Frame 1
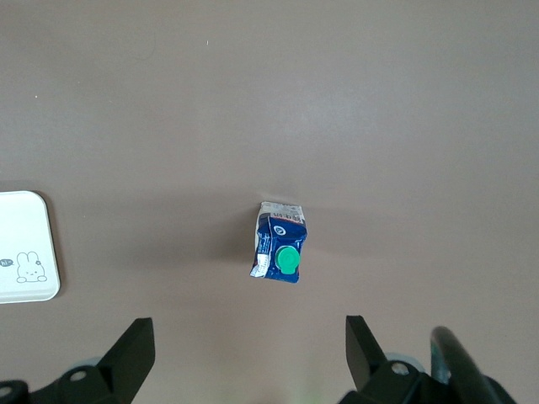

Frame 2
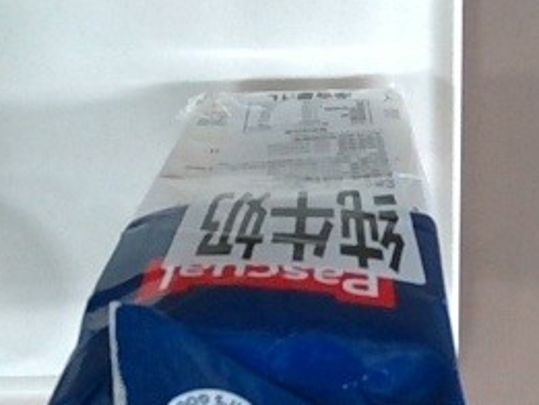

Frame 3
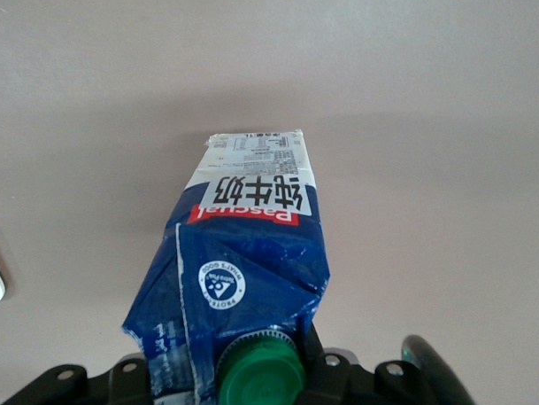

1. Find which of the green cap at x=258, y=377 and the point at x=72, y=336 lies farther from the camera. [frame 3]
The point at x=72, y=336.
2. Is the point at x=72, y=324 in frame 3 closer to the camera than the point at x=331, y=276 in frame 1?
Yes.
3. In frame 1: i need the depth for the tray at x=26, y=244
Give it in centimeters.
Approximately 63cm.
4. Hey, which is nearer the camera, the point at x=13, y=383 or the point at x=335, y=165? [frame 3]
The point at x=335, y=165.
